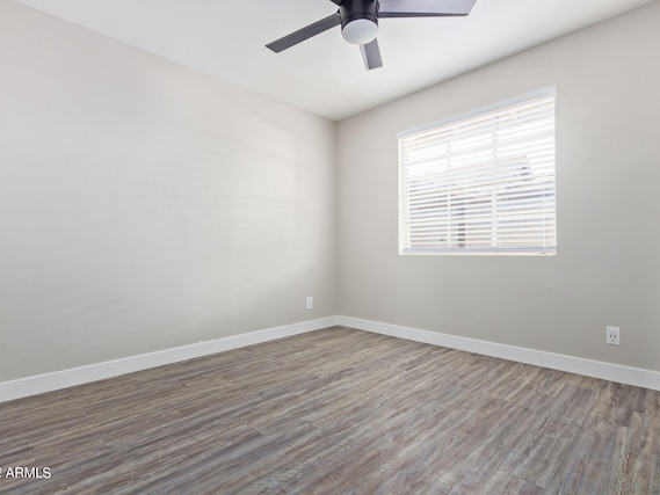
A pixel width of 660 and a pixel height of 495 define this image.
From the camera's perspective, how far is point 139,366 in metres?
2.69

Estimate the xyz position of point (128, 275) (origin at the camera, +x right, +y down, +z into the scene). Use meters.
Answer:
(-1.54, 0.21, 2.65)

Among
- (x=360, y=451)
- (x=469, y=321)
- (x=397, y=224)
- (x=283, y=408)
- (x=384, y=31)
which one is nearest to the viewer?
(x=360, y=451)

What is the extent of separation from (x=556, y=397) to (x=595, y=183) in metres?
1.49

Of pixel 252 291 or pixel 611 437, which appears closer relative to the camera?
pixel 611 437

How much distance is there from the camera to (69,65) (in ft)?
7.96

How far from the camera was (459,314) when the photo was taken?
3121mm

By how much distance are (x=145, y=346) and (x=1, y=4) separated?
2.43 meters

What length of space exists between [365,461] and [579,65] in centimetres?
298

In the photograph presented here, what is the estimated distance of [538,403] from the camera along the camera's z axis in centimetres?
197

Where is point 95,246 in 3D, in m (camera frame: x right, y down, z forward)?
(-1.68, -0.01, 2.51)

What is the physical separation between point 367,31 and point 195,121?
5.90 feet

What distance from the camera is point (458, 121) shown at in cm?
314

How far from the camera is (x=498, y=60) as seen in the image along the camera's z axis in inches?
112

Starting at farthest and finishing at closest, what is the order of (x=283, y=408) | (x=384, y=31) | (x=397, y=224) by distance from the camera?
1. (x=397, y=224)
2. (x=384, y=31)
3. (x=283, y=408)

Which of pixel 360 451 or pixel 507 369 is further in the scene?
pixel 507 369

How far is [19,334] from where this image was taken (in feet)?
7.30

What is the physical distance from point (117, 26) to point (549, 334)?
391cm

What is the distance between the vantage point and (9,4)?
2220 millimetres

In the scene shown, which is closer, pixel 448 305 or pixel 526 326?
pixel 526 326

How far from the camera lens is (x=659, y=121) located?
2131 millimetres

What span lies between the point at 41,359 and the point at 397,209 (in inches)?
125

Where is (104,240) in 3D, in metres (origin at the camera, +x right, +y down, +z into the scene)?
(-1.64, -0.05, 2.55)
